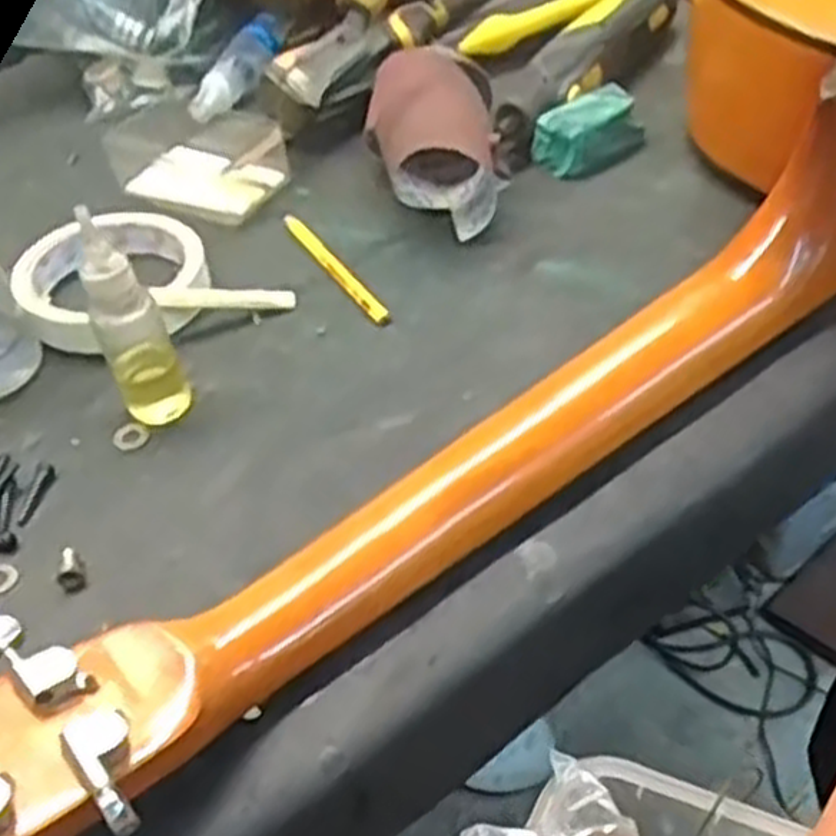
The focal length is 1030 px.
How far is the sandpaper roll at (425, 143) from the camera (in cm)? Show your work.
Edge pixels: (432, 45), (459, 243)
Physical size across the view ≈ 10.8 cm
Size in the image = √((459 − 432)² + (243 − 45)²) = 200 px
Depth = focal length × physical size / size in the image = 1030 × 10.8 / 200 = 55.6 cm
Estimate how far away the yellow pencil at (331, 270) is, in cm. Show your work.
Edge pixels: (285, 215), (388, 324)
Physical size across the view ≈ 7.6 cm
Size in the image = √((388 − 285)² + (324 − 215)²) = 150 px
Depth = focal length × physical size / size in the image = 1030 × 7.6 / 150 = 52.2 cm
